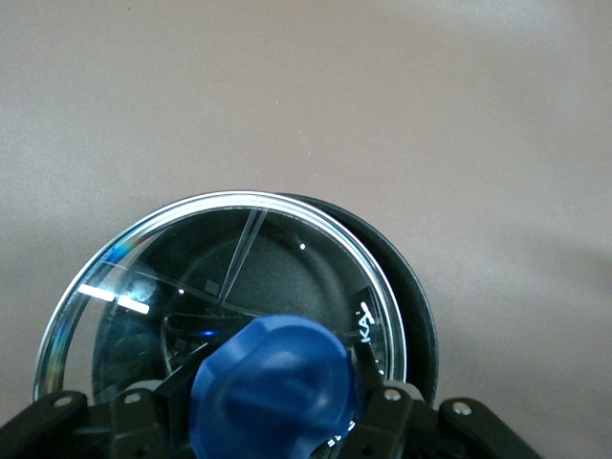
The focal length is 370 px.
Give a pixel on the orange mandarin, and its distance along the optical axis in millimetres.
Orange mandarin not visible.
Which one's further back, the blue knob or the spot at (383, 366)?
The spot at (383, 366).
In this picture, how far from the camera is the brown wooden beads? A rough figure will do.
Not in the image.
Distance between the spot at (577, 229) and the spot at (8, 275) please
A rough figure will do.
Approx. 425 millimeters.
